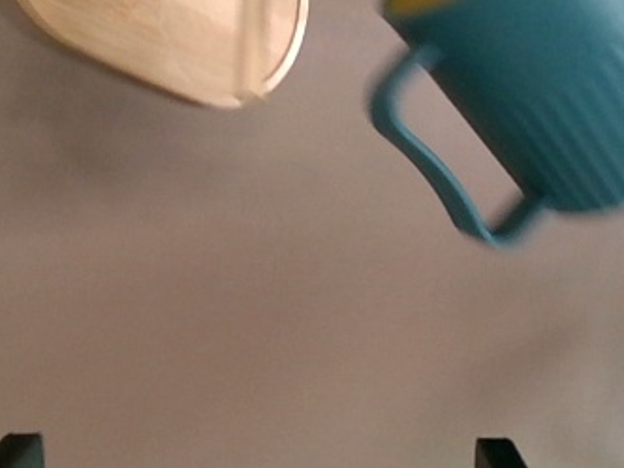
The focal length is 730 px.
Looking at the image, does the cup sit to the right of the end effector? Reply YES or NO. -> YES
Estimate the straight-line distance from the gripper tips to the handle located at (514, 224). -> About 0.127 m
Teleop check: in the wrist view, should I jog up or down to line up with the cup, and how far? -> Up 0.103 m
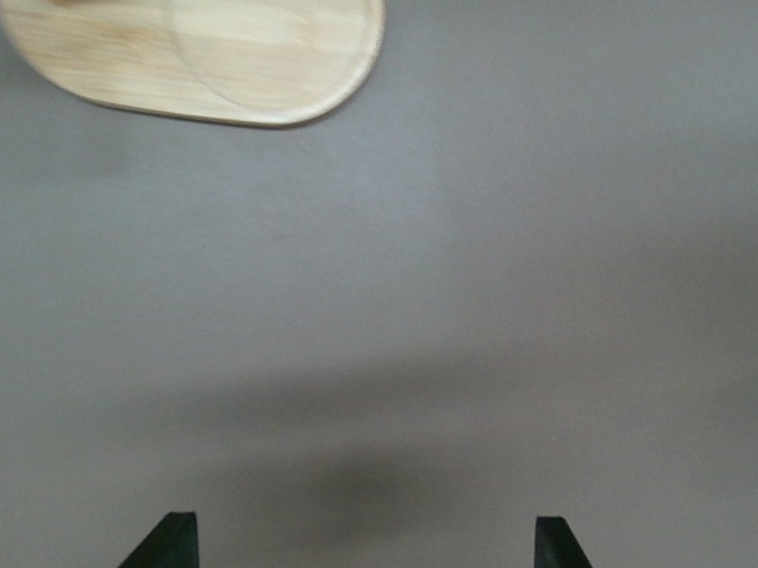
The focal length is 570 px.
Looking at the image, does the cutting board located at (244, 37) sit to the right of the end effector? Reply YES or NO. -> NO
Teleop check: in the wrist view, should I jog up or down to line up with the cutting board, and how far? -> Up 0.209 m
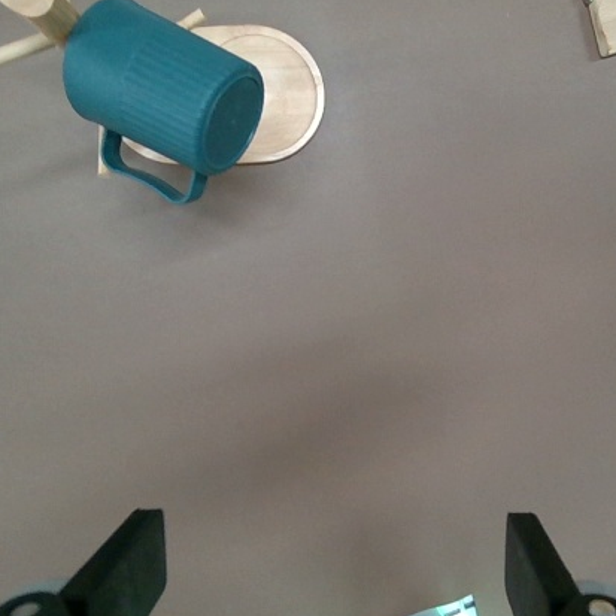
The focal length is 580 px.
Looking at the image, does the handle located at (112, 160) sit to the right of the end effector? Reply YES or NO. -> NO
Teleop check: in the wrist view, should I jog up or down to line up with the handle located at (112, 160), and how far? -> Up 0.143 m
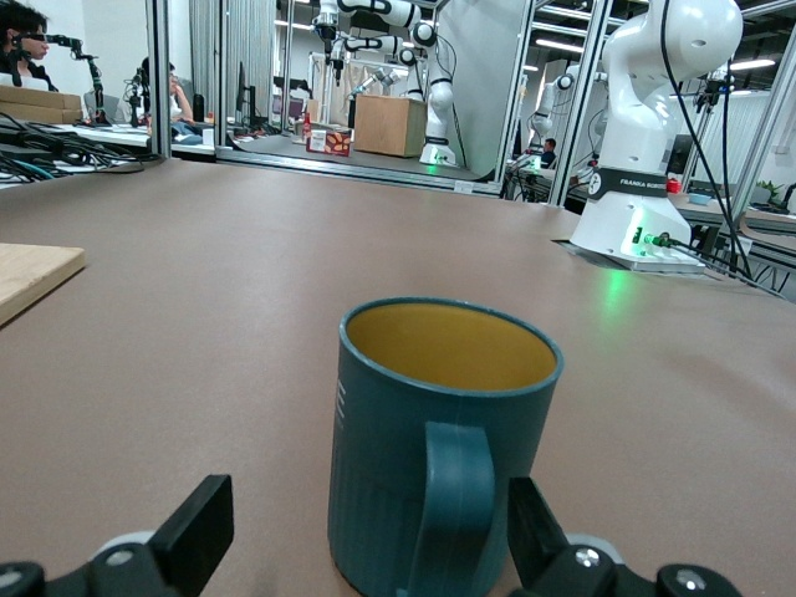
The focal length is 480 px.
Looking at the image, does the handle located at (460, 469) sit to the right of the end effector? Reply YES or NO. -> YES
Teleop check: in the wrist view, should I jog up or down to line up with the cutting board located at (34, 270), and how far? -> Up 0.069 m
